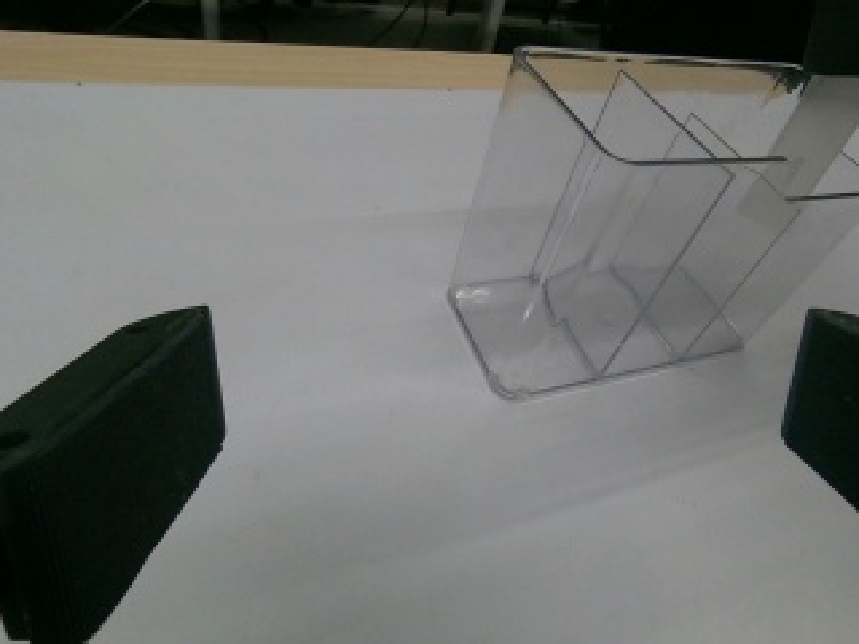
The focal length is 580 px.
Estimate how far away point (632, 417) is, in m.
0.219
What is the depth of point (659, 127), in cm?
18.4
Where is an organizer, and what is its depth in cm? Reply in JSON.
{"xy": [642, 242], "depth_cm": 16.6}
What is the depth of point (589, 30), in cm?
216.5
